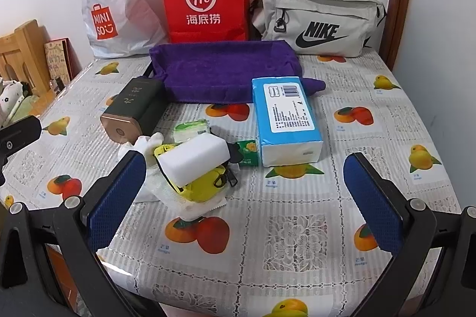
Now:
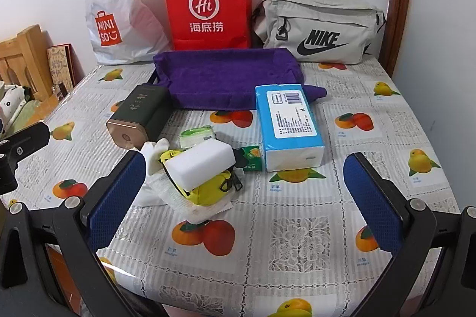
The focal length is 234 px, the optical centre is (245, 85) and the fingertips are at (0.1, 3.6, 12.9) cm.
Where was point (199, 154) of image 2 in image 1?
[193, 148]
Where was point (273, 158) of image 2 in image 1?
[269, 152]
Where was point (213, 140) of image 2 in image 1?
[208, 134]
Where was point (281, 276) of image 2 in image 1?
[276, 276]
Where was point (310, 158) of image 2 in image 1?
[308, 153]
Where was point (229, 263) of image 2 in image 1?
[223, 261]
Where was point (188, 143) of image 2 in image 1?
[182, 137]
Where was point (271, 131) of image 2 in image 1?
[268, 125]
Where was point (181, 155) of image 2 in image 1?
[174, 150]
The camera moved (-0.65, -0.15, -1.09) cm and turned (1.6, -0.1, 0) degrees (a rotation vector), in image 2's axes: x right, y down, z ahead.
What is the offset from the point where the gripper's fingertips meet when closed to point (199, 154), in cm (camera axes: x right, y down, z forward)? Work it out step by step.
Same point in image 1: (193, 148)
Lens distortion: small
With the camera's turn undone = (193, 148) rotated by (-1.6, 0.1, 0) degrees = (193, 155)
Shift in x = 193 - 199 = -6 px, too small to triangulate
Estimated depth ≈ 29.1 cm
Right of the camera ≈ -6.0 cm
Down from the camera ≈ 8.9 cm
From the fingertips = (right, down, depth) - fingertips = (-6.0, 8.9, 29.1) - (0.1, 3.6, 12.9) = (-6.1, 5.3, 16.2) cm
Between the fingers? no
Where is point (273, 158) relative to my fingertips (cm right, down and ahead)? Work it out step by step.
Same point in image 1: (269, 152)
Lens distortion: small
With the camera's turn undone = (269, 152) rotated by (-1.6, 0.1, 0) degrees = (270, 159)
Shift in x = 270 - 273 = -3 px, too small to triangulate
Estimated depth ≈ 32.4 cm
Right of the camera ≈ 4.0 cm
Down from the camera ≈ 10.4 cm
From the fingertips = (right, down, depth) - fingertips = (4.0, 10.4, 32.4) - (0.1, 3.6, 12.9) = (3.9, 6.8, 19.5) cm
Between the fingers? no
